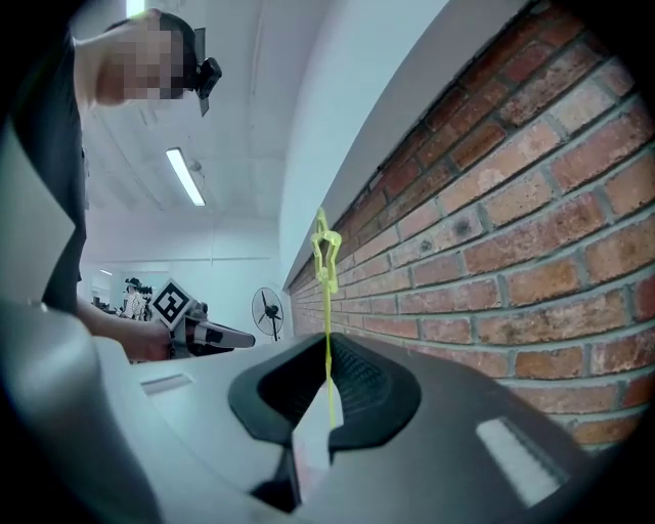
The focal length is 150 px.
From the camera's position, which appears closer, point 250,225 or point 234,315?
point 234,315

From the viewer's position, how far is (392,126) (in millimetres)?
241

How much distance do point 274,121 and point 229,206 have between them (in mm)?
2073

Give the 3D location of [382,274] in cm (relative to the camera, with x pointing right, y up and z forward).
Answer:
(14.8, -4.2, 43.1)

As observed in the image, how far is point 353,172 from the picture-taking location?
14.40 inches

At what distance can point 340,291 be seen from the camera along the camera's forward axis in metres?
0.71

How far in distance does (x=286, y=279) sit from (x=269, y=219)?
6.623 feet

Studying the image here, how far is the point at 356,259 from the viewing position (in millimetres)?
565

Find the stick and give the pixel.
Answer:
(328, 307)

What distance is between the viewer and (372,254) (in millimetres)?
474

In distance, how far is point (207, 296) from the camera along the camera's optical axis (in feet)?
8.23

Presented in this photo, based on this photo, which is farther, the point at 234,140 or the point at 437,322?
the point at 234,140

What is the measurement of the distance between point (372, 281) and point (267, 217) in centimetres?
343.6

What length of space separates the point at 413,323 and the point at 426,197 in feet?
0.93

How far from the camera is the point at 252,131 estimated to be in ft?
4.79

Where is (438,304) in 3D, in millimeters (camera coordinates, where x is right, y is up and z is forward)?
(214, -88, 264)

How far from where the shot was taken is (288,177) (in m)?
1.47

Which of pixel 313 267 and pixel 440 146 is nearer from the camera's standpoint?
pixel 440 146
